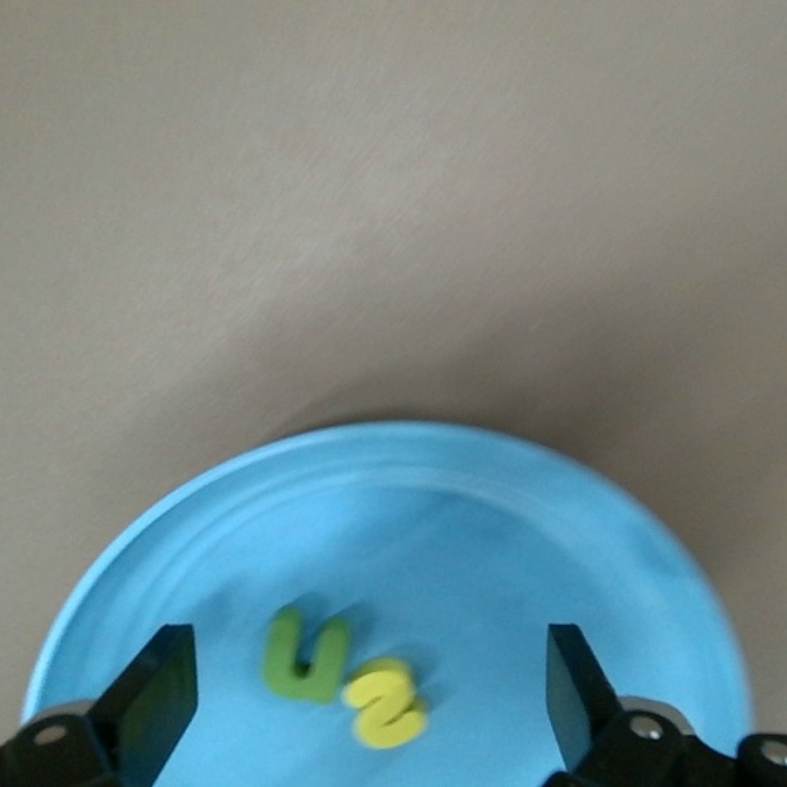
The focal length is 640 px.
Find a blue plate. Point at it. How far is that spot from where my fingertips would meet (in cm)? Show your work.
Where the fingertips would meet: pixel (373, 640), depth ≈ 16.4 cm
Blue plate: pixel (453, 540), depth ≈ 18.6 cm
Forward = object depth - fingertip depth = 18.6 - 16.4 = 2.2 cm
Right of the fingertips ≈ 2.2 cm
Down from the fingertips ≈ -2.1 cm
Total distance = √(forward² + right² + down²) = √(2.2² + 2.2² + (-2.1)²) = 3.8 cm
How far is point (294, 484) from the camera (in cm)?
17.5
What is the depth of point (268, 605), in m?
0.186
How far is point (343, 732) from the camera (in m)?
0.191
